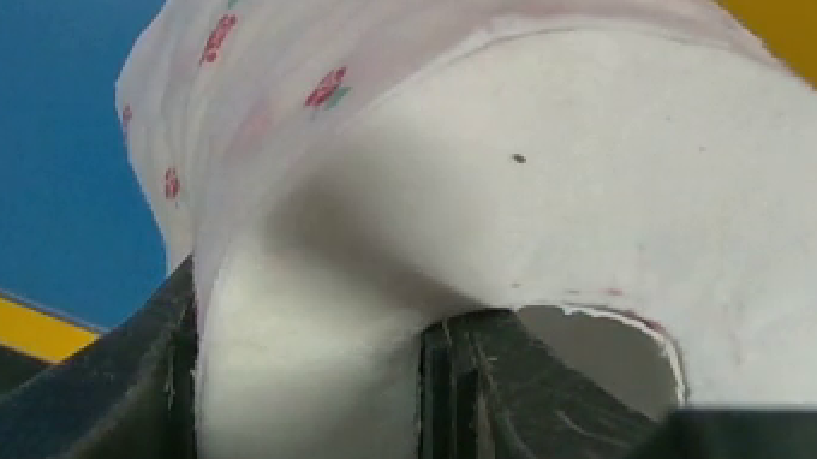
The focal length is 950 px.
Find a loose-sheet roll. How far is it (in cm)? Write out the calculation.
Position in the image: (412, 104)
Opposite edges: (200, 381), (757, 44)
Apparent span = sqrt((757 - 200)^2 + (381 - 44)^2) = 651 px
Actual span: about 7.1 cm
Distance from the camera = focal length * actual span / apparent span = 950 * 7.1 / 651 = 10.4 cm
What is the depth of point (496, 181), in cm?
10.2
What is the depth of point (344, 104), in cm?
9.8
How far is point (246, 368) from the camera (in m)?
0.104
